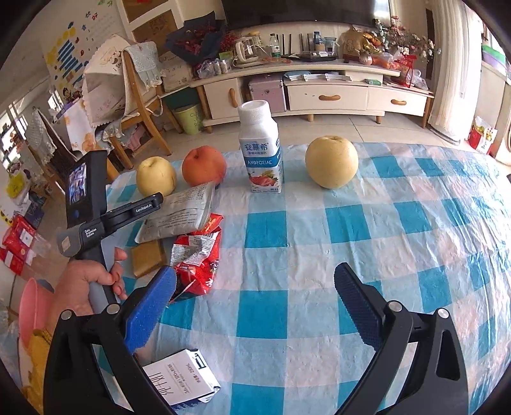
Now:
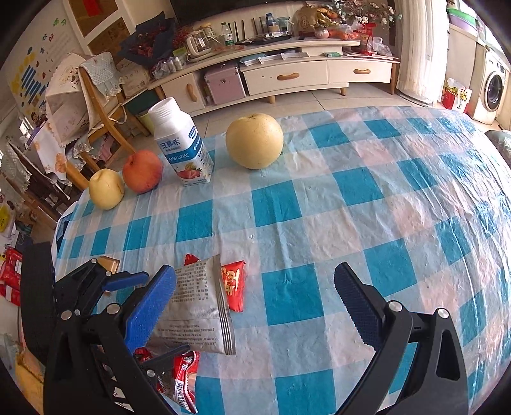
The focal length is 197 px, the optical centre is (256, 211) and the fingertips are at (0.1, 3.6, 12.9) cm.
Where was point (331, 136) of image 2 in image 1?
[390, 169]
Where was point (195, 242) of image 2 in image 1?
[268, 251]
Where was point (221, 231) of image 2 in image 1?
[297, 243]
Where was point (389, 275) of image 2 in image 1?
[433, 295]
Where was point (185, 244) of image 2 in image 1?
[256, 251]
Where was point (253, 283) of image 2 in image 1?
[329, 295]
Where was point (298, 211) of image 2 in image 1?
[368, 233]
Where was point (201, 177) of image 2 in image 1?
[274, 186]
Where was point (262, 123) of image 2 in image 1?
[347, 147]
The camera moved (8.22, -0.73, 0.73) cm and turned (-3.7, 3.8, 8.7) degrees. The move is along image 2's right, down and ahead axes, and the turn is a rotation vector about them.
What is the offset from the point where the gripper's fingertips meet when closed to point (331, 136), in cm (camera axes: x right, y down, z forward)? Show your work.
Same point in image 1: (390, 169)
Lens distortion: too large to triangulate
Depth: about 28.8 cm
Right of the camera: about 12.2 cm
Down from the camera: about -12.2 cm
Offset = (right, down, depth) - fingertips = (12.2, -12.2, 28.8) - (0.1, 3.6, 12.9) = (12.1, -15.8, 15.9) cm
Between the fingers? no
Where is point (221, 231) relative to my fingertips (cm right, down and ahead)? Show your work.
Same point in image 1: (297, 243)
Lens distortion: small
Without the rotation = (297, 243) rotated by (3.7, -3.8, -8.7) degrees = (287, 224)
Parallax in x = 287 - 221 = 66 px
Pixels from centre = 287 - 256 = 31 px
Depth = (focal length * move right - pixels from centre * move ahead) / parallax = (197 * 8.22 - 31 * 0.73) / 66 = (1619.34 - 22.63) / 66 = 1596.71 / 66 = 24.2 cm
Right of the camera = (x - centre x) * depth / focal length = (221 - 256) * 24.2 / 197 = -4.3 cm
Down from the camera = (y - centre y) * depth / focal length = (231 - 211) * 24.2 / 197 = 2.5 cm
Offset = (right, down, depth) - fingertips = (-4.3, 2.5, 24.2) - (0.1, 3.6, 12.9) = (-4.4, -1.1, 11.3) cm
Between the fingers? no
